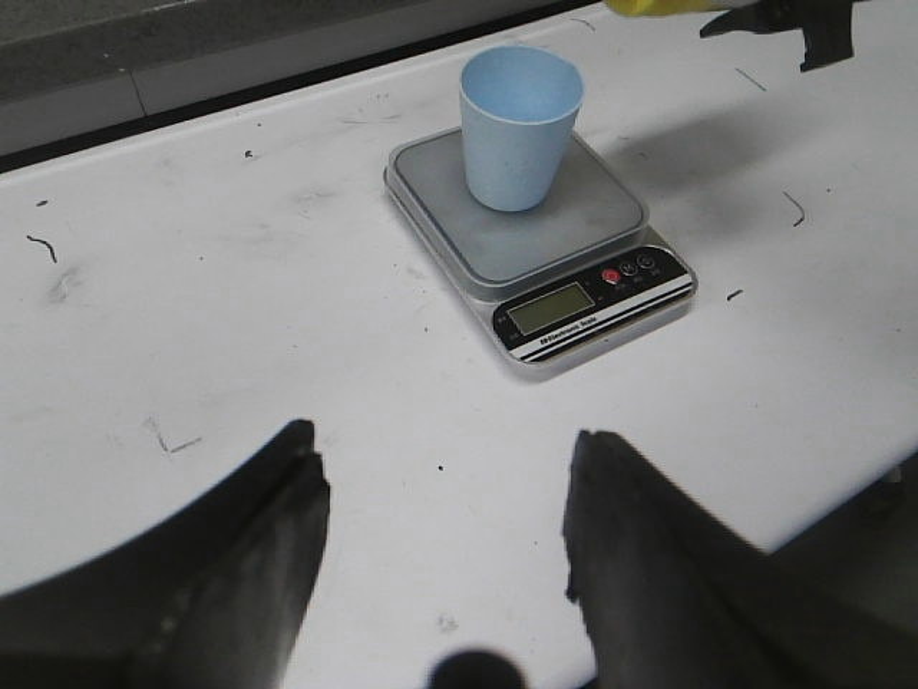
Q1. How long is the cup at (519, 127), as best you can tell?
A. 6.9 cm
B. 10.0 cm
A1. B

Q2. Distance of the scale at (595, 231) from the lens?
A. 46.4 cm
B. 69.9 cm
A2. A

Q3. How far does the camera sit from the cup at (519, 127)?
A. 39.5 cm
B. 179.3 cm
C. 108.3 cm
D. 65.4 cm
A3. A

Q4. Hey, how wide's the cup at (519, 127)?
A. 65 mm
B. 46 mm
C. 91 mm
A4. A

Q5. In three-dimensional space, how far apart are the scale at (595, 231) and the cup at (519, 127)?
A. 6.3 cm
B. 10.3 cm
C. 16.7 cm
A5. B

